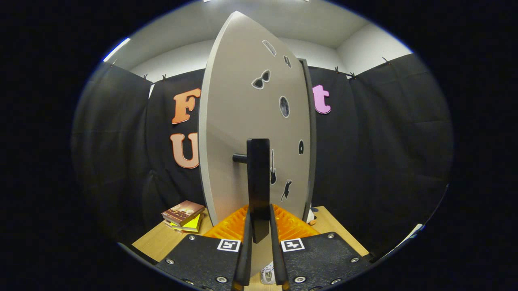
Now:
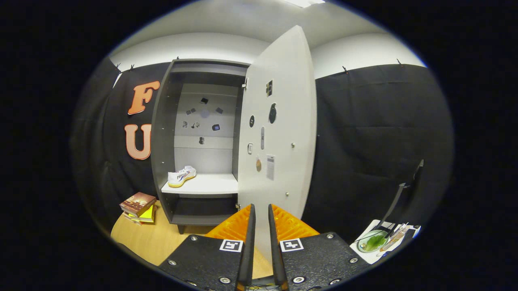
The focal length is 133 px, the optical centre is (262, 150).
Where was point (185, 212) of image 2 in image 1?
hidden
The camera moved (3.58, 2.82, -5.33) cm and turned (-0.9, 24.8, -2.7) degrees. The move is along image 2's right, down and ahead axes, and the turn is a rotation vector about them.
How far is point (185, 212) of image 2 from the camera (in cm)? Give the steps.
Match in image 1: hidden, so can't triangulate
Depth by eye ≈ 50.2 cm
